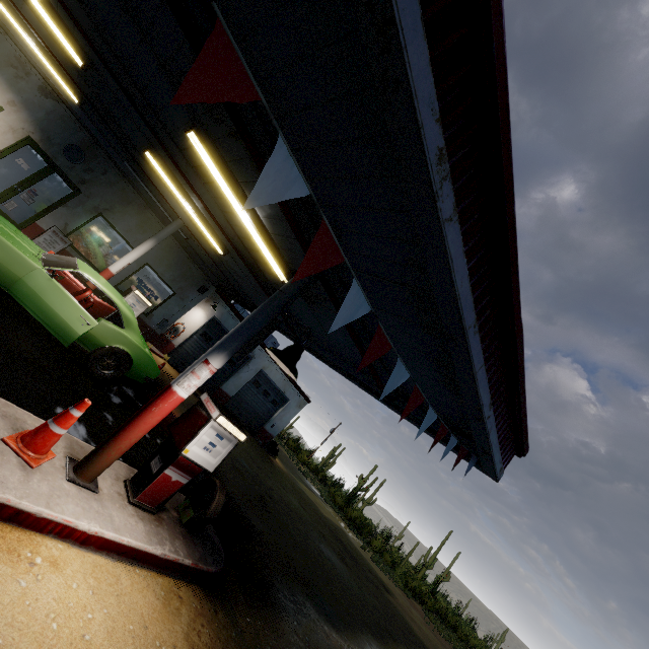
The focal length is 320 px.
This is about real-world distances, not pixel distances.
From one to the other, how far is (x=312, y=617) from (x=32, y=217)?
559 inches

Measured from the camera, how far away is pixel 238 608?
185 inches

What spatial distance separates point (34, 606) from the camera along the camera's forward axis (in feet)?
8.05

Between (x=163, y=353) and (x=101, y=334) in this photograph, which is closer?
(x=101, y=334)

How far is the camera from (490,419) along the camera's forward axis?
416 centimetres

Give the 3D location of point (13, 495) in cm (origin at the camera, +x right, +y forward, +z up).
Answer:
(-272, 284, -150)

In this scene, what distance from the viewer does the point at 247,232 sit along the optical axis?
22.2 ft

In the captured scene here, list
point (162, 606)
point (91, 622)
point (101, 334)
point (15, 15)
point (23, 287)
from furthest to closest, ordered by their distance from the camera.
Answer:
1. point (15, 15)
2. point (101, 334)
3. point (23, 287)
4. point (162, 606)
5. point (91, 622)

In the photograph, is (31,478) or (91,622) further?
(31,478)

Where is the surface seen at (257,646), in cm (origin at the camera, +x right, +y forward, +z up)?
(-91, 436, -432)

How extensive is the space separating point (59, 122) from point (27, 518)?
41.8 ft

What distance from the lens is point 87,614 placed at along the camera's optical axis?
276cm

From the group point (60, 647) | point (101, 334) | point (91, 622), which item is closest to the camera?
point (60, 647)

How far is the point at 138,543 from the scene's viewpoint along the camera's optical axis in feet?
12.1

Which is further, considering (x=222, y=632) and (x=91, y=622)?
(x=222, y=632)

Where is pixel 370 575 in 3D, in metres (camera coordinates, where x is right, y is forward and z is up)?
(2.58, 18.17, -14.05)

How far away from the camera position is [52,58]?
28.3ft

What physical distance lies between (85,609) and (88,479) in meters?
1.32

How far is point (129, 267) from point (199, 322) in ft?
14.0

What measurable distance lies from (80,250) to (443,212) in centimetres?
1390

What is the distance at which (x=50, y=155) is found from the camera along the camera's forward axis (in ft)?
34.9

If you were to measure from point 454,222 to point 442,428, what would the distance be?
2610 millimetres

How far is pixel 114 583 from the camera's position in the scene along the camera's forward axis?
3.25m
